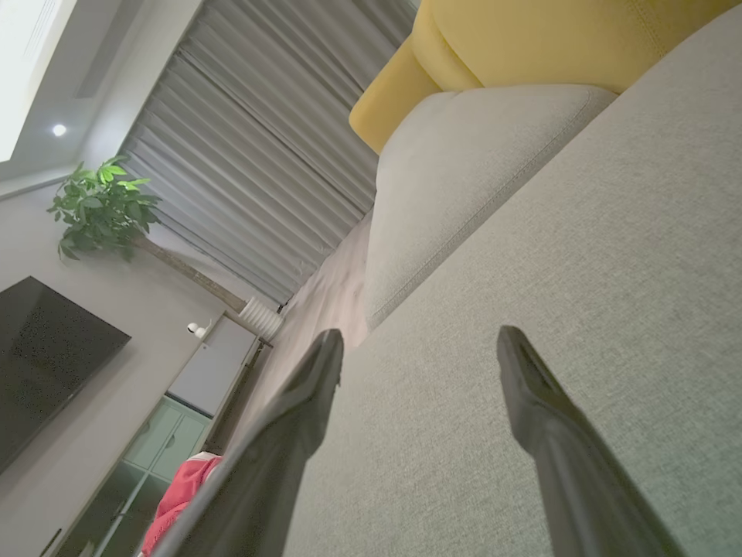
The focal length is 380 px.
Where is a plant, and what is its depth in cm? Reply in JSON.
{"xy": [100, 213], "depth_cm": 284.1}
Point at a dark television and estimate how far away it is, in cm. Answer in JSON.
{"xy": [4, 380], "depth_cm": 191.2}
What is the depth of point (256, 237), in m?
3.977
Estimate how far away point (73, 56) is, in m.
2.603
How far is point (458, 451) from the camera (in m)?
0.233
